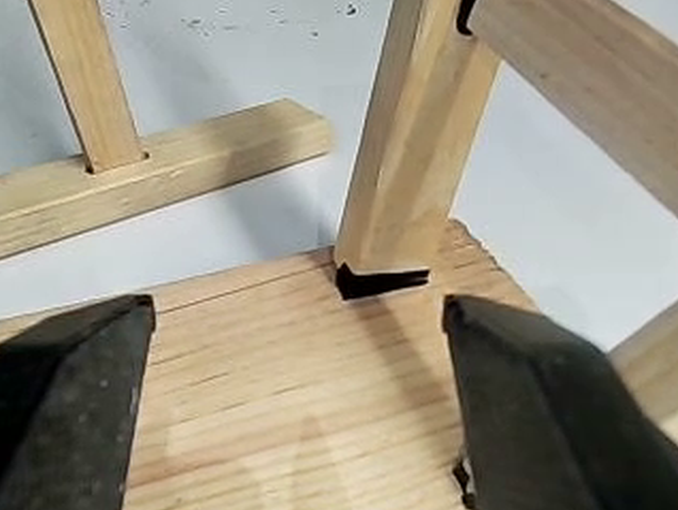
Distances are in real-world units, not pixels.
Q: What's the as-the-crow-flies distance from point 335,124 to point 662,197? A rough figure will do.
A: It comes to 23cm.
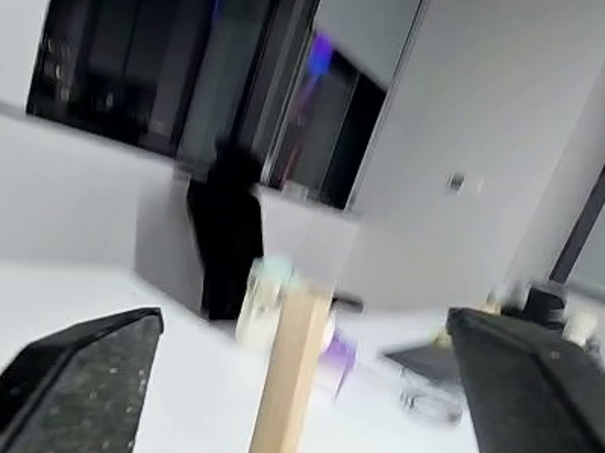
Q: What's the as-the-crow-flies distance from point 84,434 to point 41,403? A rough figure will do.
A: It comes to 1cm.
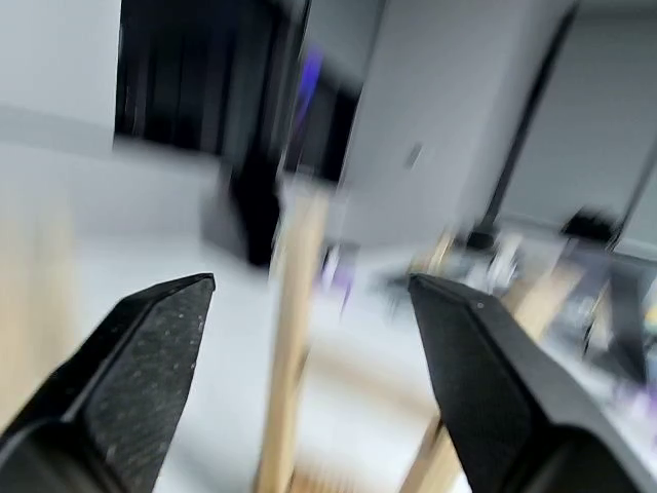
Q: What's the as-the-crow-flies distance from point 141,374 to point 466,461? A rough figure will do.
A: It comes to 7cm.
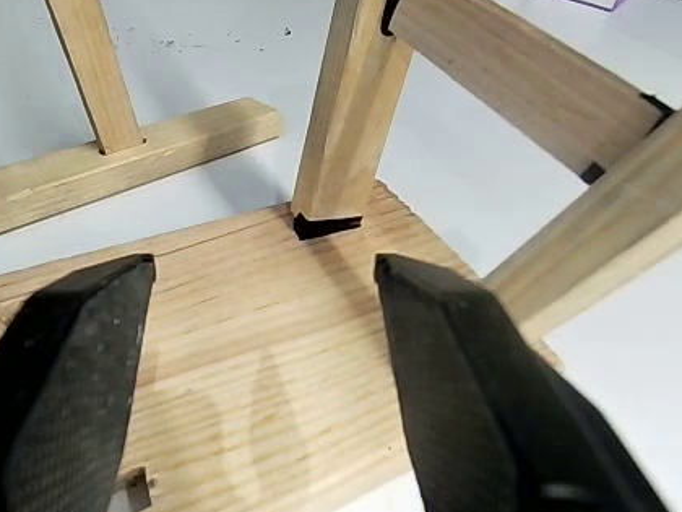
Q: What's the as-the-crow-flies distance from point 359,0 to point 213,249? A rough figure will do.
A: It comes to 12cm.
